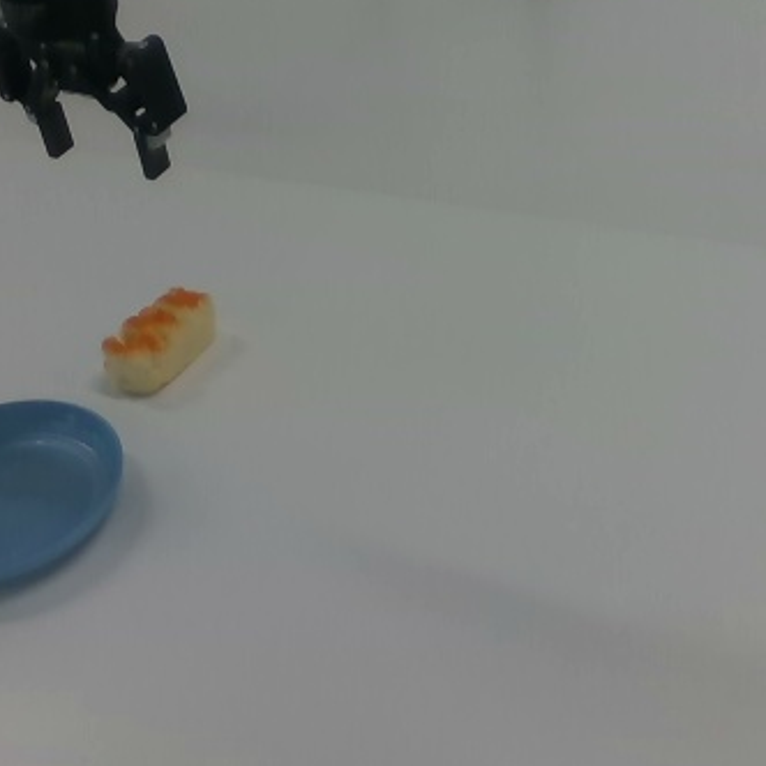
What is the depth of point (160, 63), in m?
0.918
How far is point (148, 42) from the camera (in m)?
0.912
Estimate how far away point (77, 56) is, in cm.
93.2
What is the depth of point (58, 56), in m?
0.943
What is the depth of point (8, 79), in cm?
98.7
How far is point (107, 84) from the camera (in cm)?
93.9
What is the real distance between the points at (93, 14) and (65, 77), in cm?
6.4
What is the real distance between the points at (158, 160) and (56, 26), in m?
0.117
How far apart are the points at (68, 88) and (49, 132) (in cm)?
5.8
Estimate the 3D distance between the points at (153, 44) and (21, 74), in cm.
14.4
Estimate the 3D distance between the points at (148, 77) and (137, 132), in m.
0.048
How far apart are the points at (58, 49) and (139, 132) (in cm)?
7.7
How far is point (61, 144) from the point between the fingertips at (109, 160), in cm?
4.4
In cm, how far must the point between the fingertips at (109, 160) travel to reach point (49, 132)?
4.9
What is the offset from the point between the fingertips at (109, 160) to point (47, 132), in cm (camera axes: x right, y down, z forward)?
-4.5, -2.0, 0.4
